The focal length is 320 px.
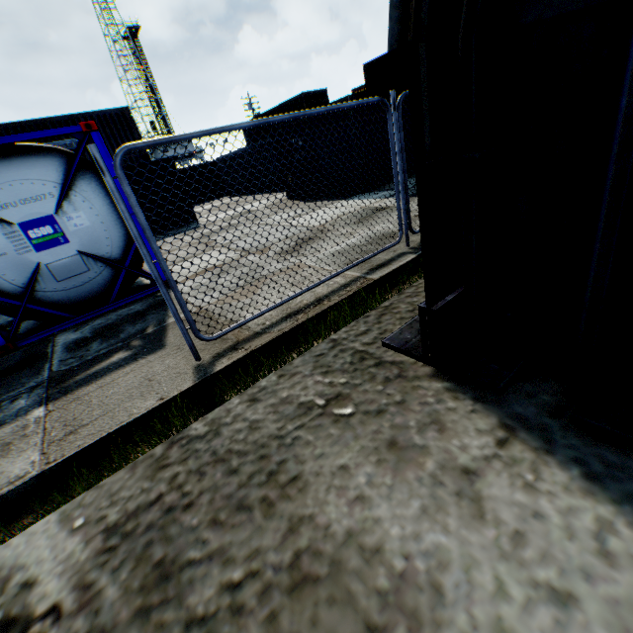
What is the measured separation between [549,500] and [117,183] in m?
7.09

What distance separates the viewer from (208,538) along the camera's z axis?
1.30 m

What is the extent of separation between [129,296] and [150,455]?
18.0ft

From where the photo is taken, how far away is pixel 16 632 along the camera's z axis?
116cm

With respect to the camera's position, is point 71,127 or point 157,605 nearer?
point 157,605

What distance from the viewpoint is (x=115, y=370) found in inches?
153

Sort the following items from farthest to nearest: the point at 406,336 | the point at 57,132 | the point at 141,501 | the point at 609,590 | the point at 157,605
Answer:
the point at 57,132 > the point at 406,336 > the point at 141,501 > the point at 157,605 > the point at 609,590

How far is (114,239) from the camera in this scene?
236 inches

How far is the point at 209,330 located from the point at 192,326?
2.63ft

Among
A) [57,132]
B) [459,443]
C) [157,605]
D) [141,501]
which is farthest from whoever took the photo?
[57,132]

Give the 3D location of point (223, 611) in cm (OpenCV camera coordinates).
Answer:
(-32, 100, 107)

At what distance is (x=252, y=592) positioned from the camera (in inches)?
43.1

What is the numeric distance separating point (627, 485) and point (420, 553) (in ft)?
2.53

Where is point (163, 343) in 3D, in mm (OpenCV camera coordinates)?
(-2039, 363, 4223)

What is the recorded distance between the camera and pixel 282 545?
121 centimetres

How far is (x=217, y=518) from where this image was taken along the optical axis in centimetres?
136

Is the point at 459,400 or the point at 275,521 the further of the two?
the point at 459,400

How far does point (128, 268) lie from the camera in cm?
616

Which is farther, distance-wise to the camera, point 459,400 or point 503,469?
point 459,400

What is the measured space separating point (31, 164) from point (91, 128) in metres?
1.11

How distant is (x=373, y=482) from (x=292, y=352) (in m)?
2.37

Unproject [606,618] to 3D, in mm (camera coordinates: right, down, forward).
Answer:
(785, 817, 856)

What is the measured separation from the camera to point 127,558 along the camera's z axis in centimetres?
130
